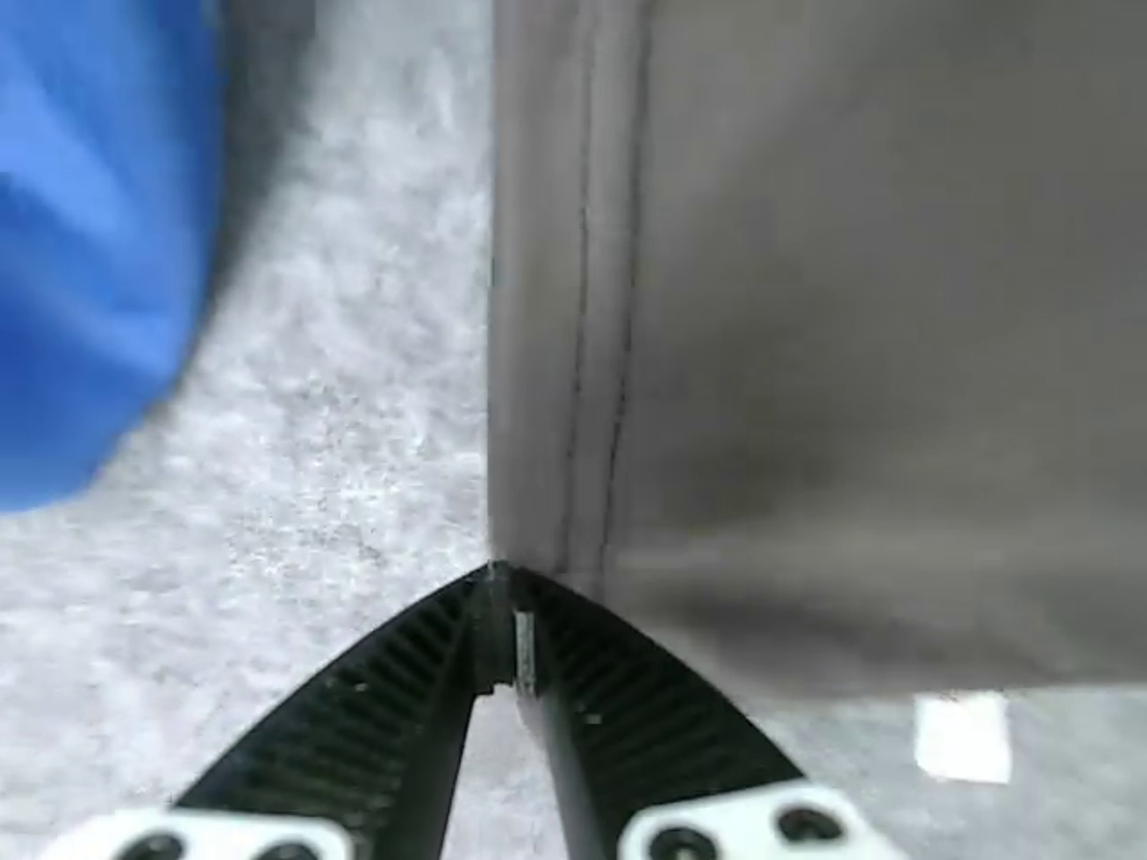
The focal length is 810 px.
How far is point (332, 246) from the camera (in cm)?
11.2
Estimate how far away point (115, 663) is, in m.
0.15
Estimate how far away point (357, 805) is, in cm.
7.8
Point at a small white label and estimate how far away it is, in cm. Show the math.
Pixel: (963, 735)
Endpoints: (914, 738), (1009, 738)
Apparent size = 1009 - 914 = 95 px
Actual size ≈ 2.0 cm
Distance from the camera = focal length * actual size / apparent size = 810 * 2.0 / 95 = 17.1 cm
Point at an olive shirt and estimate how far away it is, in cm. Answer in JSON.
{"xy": [843, 323], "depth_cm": 11.4}
